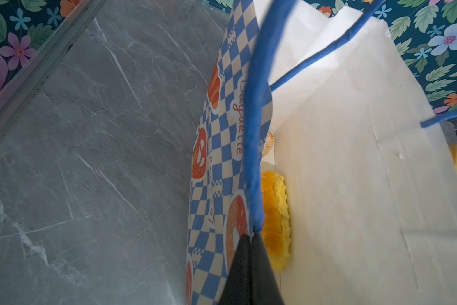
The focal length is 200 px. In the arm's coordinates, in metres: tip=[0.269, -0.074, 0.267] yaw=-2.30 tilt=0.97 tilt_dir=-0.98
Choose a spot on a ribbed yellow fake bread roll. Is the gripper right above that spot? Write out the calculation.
Ribbed yellow fake bread roll: at (275, 234)
Where the gripper would land: (232, 243)
Error right in the image ≈ 0.109 m
Error up in the image ≈ 0.006 m
Image right, in the arm's axes = (cos(yaw), sin(yaw)) = (cos(-2.30), sin(-2.30)) = (-0.666, -0.746)
Image up, in the arm's axes = (-sin(yaw), cos(yaw)) = (0.746, -0.666)
Move = error right × image right + error up × image up = 0.109 × (-0.666, -0.746) + 0.006 × (0.746, -0.666) = (-0.068, -0.085) m
Target = tip + move = (0.269, -0.074) + (-0.068, -0.085) = (0.201, -0.159) m
Distance to move = √((-0.068)² + (-0.085)²) = 0.109 m
Lined up (within 0.02 m)? 0.109 ≥ 0.02, so no
